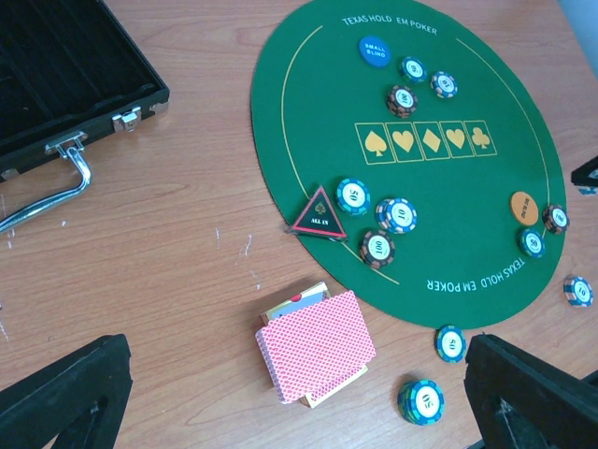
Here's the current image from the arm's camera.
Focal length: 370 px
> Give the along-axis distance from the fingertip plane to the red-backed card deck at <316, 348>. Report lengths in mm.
Around 169 mm to go.
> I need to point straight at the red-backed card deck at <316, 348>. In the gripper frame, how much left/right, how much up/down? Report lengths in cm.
Shift 1.6 cm to the right and 15.6 cm down.
